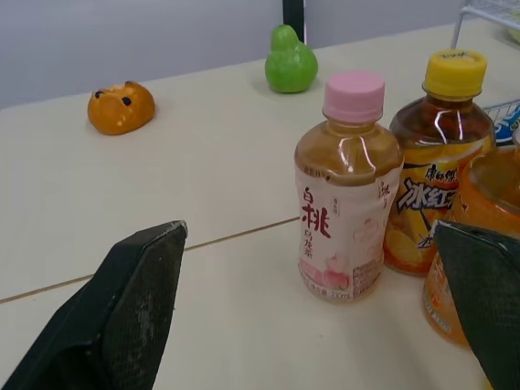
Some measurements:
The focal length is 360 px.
deeper of the pink-capped bottle located at (348, 158) and the green pear-shaped toy located at (291, 62) ... green pear-shaped toy
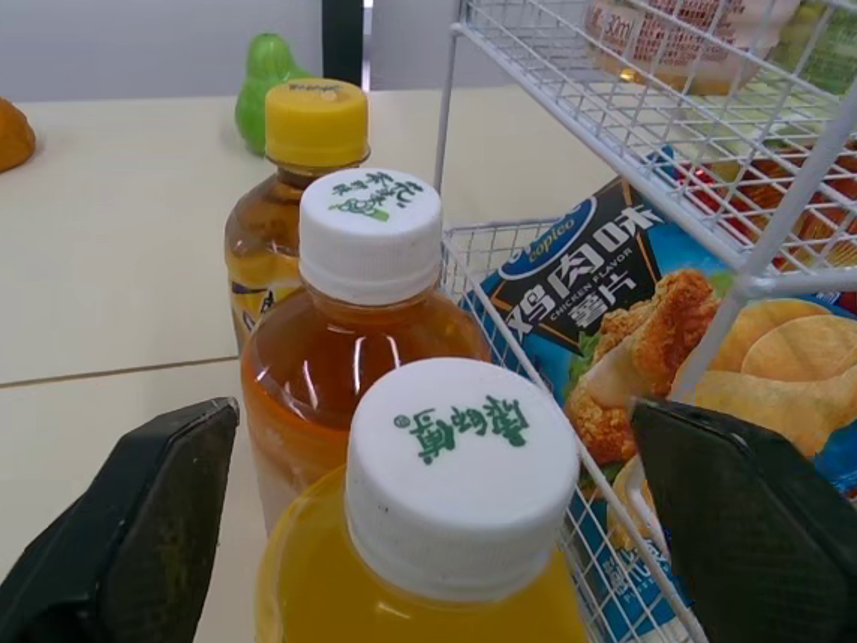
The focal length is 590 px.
deeper of the yellow cap located at (315, 113) and the green pear-shaped toy located at (271, 66) ... green pear-shaped toy
